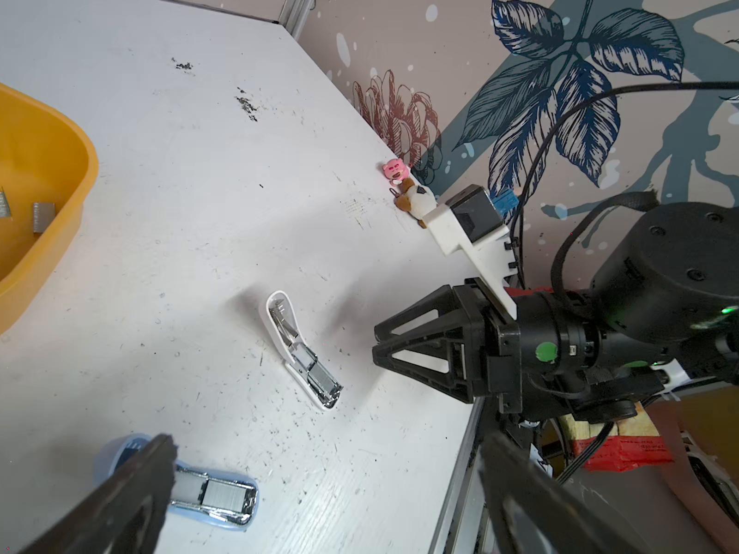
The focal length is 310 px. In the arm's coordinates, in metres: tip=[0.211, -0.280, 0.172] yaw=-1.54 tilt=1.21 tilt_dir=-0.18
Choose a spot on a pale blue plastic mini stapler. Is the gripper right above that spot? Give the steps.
Pale blue plastic mini stapler: pixel (216, 496)
Going straight down, the gripper lands at: (206, 500)
Error right in the picture: about 0.005 m
Error up in the picture: about 0.002 m
Picture right, in the arm's axes = (cos(yaw), sin(yaw)) = (cos(-1.54), sin(-1.54)) = (0.031, -1.000)
Picture up, in the arm's axes = (-sin(yaw), cos(yaw)) = (1.000, 0.031)
Move = error right * picture right + error up * picture up = 0.005 * (0.031, -1.000) + 0.002 * (1.000, 0.031) = (0.002, -0.005) m
Target = tip + move = (0.211, -0.280) + (0.002, -0.005) = (0.213, -0.285) m
Distance to move = sqrt(0.002^2 + (-0.005)^2) = 0.005 m
Lined up (within 0.02 m)? 0.005 < 0.02, so yes
